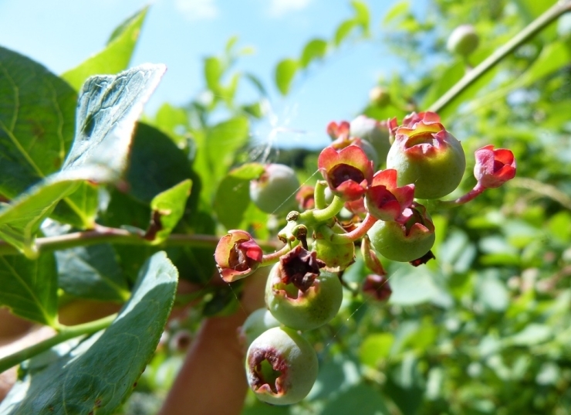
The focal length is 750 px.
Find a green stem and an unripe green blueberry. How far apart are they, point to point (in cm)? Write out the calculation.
Green stem: pixel (348, 235), depth ≈ 9.4 cm
Unripe green blueberry: pixel (427, 159), depth ≈ 9.3 cm
Offset across the image ≈ 1.3 cm
Depth offset = 9.4 − 9.3 = 0.1 cm
Distance = √(offset across the image² + depth offset²) = √(1.3² + 0.1²) = 1.3 cm
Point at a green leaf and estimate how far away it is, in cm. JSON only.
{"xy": [109, 120], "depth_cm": 9.3}
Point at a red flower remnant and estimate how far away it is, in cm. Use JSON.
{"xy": [346, 171], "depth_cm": 9.2}
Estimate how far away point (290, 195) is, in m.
0.129
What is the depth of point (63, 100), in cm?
12.8
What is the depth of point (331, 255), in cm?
9.6
